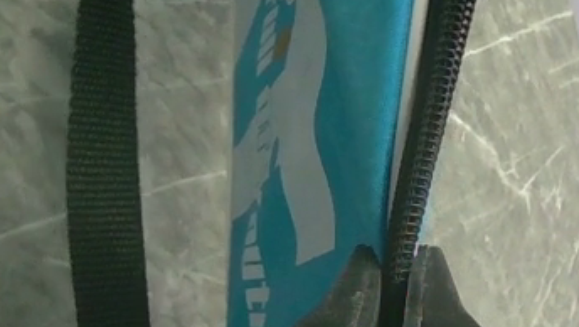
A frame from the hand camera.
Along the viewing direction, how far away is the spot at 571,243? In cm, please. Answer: 63.1 cm
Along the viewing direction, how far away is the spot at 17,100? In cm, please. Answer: 26.5 cm
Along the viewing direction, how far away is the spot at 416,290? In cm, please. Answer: 11.0 cm
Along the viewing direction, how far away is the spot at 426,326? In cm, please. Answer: 9.5 cm
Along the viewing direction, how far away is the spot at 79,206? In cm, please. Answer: 27.6 cm
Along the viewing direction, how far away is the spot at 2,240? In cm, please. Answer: 25.9 cm
